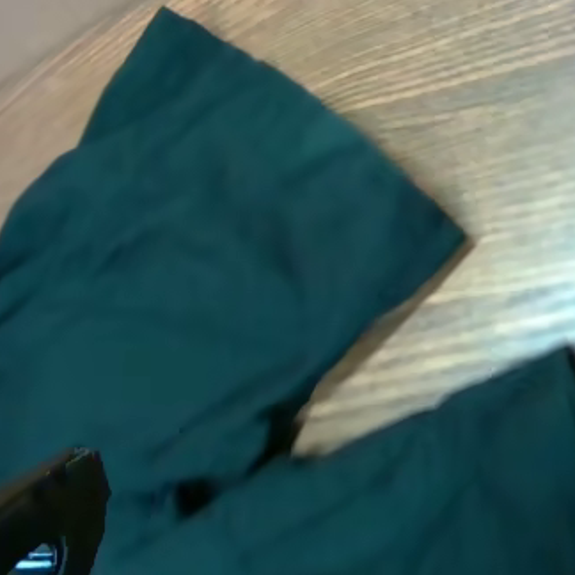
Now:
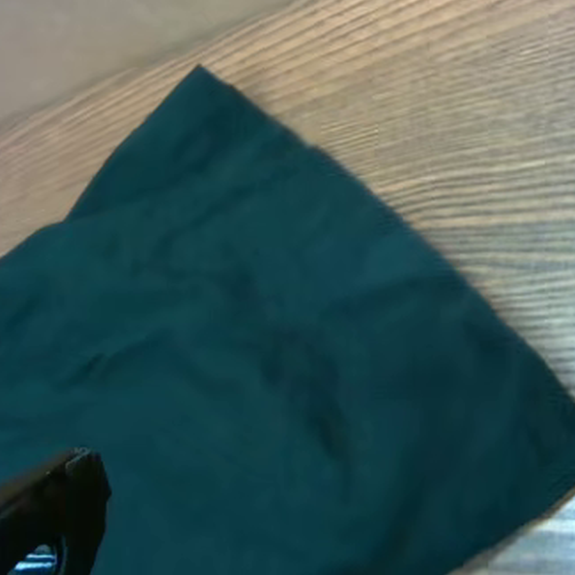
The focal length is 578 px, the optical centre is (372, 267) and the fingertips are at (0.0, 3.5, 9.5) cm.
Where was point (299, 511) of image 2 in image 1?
[270, 321]
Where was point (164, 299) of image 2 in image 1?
[162, 195]
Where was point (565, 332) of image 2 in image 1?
[441, 169]
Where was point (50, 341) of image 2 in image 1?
[83, 241]
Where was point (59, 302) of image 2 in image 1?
[84, 210]
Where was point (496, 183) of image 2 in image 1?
[392, 70]
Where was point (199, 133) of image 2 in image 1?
[171, 64]
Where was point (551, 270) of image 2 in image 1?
[431, 127]
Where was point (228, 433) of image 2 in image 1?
[217, 281]
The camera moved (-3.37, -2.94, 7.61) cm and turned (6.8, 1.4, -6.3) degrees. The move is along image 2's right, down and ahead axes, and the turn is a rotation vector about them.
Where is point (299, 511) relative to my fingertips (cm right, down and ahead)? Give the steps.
Same point in image 1: (270, 321)
Lens distortion: small
Corrected for the turn = (270, 321) rotated by (-6.8, -1.4, 6.3) degrees = (244, 379)
Parallax in y = 379 − 511 = -132 px
Pixels from centre = 379 − 267 = 112 px
Depth = (focal length × move down − pixels from centre × move ahead) / parallax = (578 × (-2.94) − 112 × 7.61) / (-132) = (-1699.32 − 852.32) / (-132) = -2551.64 / (-132) = 19.3 cm
Right of the camera = (x − centre x) × depth / focal length = (299 − 372) × 19.3 / 578 = -2.4 cm
Down from the camera = (y − centre y) × depth / focal length = (511 − 267) × 19.3 / 578 = 8.1 cm
Offset = (right, down, depth) − fingertips = (-2.4, 8.1, 19.3) − (0.0, 3.5, 9.5) = (-2.4, 4.6, 9.8) cm
Would the fingertips close on that exact spot? no
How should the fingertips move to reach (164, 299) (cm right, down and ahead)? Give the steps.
Same point in image 1: (162, 195)
Lens distortion: small
Corrected for the turn = (162, 195) rotated by (-6.8, -1.4, 6.3) degrees = (154, 240)
Parallax in y = 240 − 299 = -59 px
Pixels from centre = 240 − 267 = -27 px
Depth = (focal length × move down − pixels from centre × move ahead) / parallax = (578 × (-2.94) − (-27) × 7.61) / (-59) = (-1699.32 − (-205.47)) / (-59) = -1493.85 / (-59) = 25.3 cm
Right of the camera = (x − centre x) × depth / focal length = (164 − 372) × 25.3 / 578 = -9.1 cm
Down from the camera = (y − centre y) × depth / focal length = (299 − 267) × 25.3 / 578 = 1.4 cm
Offset = (right, down, depth) − fingertips = (-9.1, 1.4, 25.3) − (0.0, 3.5, 9.5) = (-9.1, -2.1, 15.8) cm
Would the fingertips close on that exact spot? no
